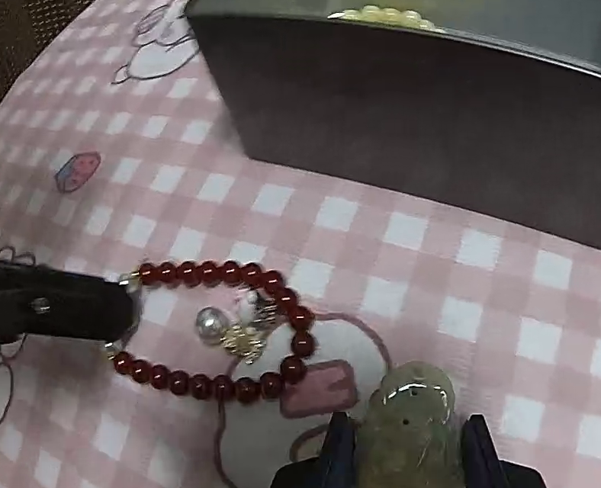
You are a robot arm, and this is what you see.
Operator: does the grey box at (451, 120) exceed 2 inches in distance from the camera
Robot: yes
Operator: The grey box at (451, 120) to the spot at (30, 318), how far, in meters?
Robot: I get 0.12 meters.
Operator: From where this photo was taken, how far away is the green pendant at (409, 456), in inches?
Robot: About 4 inches from the camera.
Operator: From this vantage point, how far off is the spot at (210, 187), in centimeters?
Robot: I'd estimate 18 centimeters.
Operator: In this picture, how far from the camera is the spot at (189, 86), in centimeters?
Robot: It's about 21 centimeters away.
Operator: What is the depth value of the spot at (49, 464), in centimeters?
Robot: The depth is 14 centimeters.
